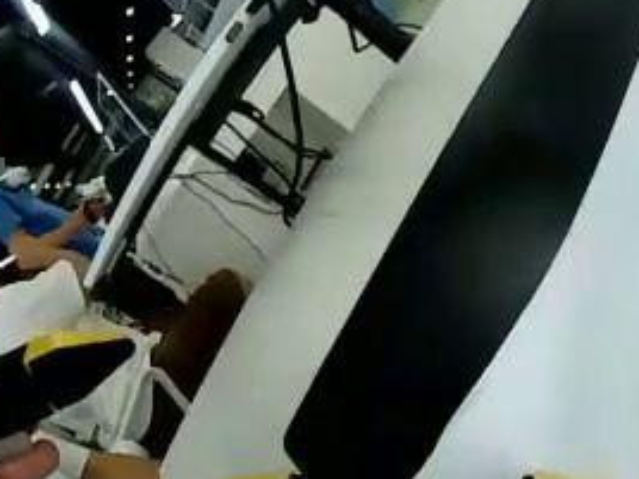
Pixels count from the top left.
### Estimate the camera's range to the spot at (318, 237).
34.1cm

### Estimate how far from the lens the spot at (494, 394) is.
14.0cm

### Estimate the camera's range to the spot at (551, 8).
25.0cm

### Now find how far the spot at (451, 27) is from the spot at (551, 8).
12.7cm

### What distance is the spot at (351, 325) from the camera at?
24.0cm

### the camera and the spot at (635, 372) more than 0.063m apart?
yes

